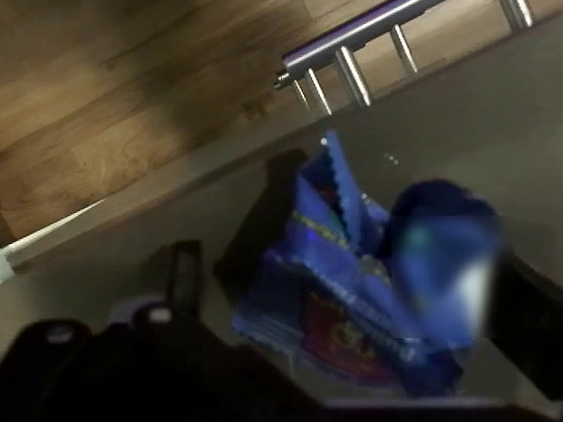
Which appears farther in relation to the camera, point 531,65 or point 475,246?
point 531,65

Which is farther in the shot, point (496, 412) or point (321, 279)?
point (321, 279)

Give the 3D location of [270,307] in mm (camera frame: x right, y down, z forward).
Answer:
(-3, 23, 147)

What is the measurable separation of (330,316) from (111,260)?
6.1cm

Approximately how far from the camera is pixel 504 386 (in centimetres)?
16.6

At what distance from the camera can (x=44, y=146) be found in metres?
1.241

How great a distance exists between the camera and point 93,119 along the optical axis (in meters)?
1.231

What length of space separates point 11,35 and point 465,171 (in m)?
1.245

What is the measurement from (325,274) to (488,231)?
3.2cm

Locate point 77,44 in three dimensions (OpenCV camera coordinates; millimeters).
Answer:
(-414, -338, 1199)

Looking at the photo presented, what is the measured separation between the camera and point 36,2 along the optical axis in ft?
3.865

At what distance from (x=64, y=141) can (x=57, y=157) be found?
3.8cm

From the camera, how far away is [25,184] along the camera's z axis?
1257 mm

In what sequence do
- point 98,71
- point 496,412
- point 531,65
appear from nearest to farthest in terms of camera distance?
point 496,412, point 531,65, point 98,71

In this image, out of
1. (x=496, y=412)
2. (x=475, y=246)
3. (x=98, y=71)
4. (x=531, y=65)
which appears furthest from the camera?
(x=98, y=71)

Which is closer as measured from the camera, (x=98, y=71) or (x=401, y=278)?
(x=401, y=278)

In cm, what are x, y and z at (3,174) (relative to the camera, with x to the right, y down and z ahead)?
(-59.6, -7.9, 125.3)

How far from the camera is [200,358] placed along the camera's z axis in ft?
0.325

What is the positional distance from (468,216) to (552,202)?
0.158 ft

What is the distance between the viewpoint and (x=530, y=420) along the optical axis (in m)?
0.097

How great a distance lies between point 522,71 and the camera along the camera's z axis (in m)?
0.151

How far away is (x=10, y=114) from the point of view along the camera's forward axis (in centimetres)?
122.6

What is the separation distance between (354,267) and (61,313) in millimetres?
83
